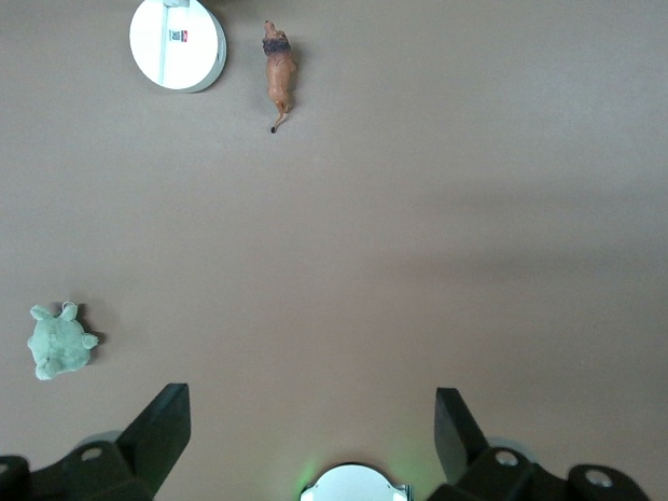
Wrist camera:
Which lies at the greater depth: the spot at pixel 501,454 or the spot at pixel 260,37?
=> spot at pixel 260,37
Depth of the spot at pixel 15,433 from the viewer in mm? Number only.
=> 749
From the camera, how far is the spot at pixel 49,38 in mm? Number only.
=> 584
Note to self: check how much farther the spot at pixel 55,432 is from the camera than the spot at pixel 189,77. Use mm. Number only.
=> 188
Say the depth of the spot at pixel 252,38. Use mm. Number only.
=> 570
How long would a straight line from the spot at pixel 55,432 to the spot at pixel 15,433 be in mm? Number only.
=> 74
